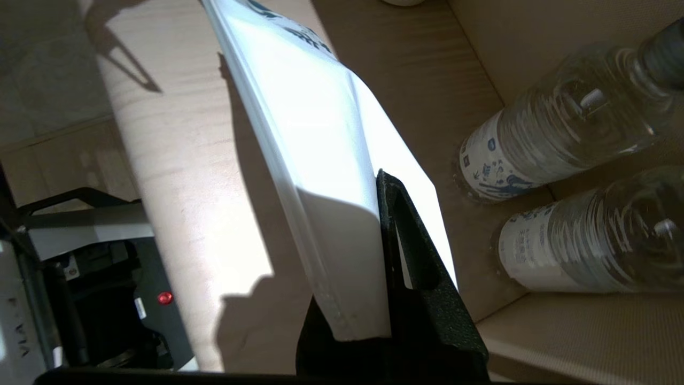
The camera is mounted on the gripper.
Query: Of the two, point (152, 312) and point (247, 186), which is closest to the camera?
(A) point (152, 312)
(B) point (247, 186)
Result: B
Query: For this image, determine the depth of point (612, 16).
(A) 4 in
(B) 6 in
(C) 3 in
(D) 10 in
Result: D
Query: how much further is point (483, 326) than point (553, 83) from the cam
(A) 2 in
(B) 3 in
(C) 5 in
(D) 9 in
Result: B
